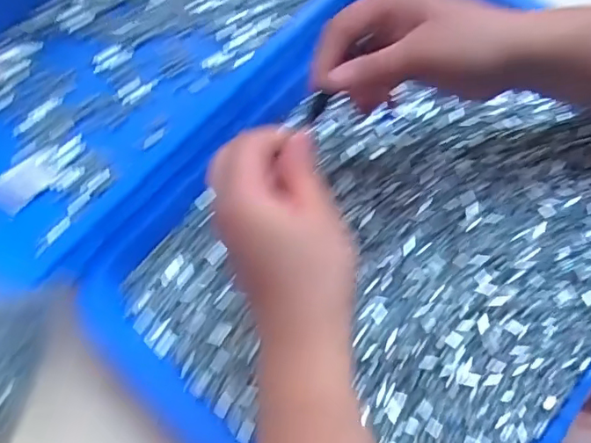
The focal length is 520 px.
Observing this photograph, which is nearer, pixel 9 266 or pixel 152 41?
pixel 9 266

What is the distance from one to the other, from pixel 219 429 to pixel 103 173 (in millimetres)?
204

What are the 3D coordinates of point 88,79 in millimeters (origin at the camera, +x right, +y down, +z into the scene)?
(-166, -116, 436)

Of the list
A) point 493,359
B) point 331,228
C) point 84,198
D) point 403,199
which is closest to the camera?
point 331,228

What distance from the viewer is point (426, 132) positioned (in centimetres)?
37.2

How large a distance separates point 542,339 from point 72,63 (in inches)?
16.12

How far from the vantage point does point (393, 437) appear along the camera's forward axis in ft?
1.047

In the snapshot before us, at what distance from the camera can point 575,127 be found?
1.162 ft

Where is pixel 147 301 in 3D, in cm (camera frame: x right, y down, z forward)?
(-9.7, 5.3, 36.9)

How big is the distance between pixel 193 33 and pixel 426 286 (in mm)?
281

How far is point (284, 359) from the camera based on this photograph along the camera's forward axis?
10.66 inches

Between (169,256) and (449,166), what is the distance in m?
0.206

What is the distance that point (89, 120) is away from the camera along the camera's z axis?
0.428m

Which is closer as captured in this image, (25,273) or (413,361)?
(413,361)

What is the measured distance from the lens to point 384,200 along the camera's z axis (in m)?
0.357

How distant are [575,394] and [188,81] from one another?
0.352 meters

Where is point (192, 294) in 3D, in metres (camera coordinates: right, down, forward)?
(-0.068, 0.048, 0.366)

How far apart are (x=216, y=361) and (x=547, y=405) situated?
0.668ft

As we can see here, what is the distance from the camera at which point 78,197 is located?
406 mm

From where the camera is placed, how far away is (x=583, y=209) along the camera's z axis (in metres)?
0.336

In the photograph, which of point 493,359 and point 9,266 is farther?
point 9,266

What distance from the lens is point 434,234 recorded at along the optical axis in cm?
33.6

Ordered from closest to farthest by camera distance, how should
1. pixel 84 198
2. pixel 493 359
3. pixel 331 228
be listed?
1. pixel 331 228
2. pixel 493 359
3. pixel 84 198
